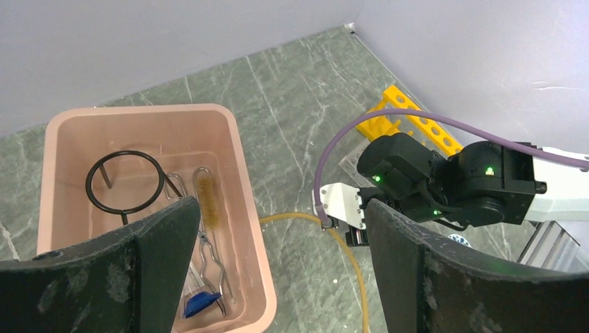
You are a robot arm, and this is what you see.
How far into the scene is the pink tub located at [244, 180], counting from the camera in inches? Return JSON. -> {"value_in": 14.6}
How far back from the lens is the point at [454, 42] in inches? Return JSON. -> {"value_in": 27.2}
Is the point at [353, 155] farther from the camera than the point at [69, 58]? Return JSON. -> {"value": true}
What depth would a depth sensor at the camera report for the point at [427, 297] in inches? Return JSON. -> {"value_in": 3.2}
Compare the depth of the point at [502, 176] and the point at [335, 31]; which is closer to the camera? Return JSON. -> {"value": "point at [502, 176]"}
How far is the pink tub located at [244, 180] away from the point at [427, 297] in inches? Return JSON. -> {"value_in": 12.1}
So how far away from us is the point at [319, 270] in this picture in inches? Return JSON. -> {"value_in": 19.6}
